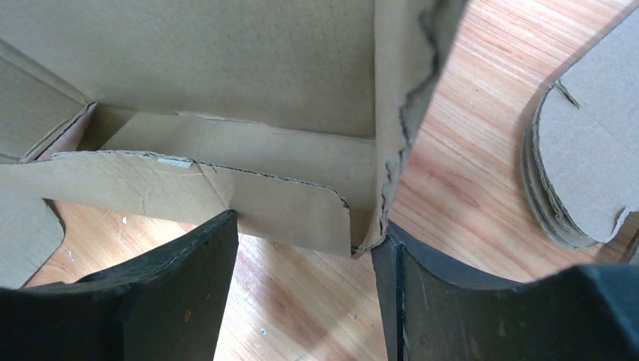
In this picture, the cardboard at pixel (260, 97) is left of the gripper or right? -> From what I can see, left.
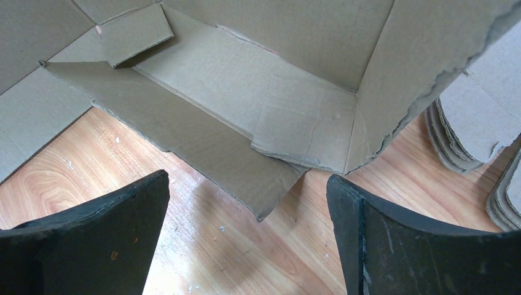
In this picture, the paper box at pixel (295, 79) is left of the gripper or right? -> From what I can see, right.
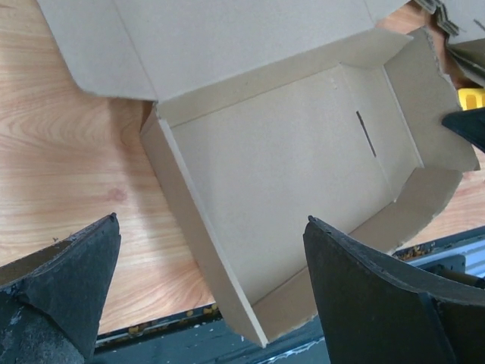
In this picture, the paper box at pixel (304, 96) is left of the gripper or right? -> From what I can see, right.
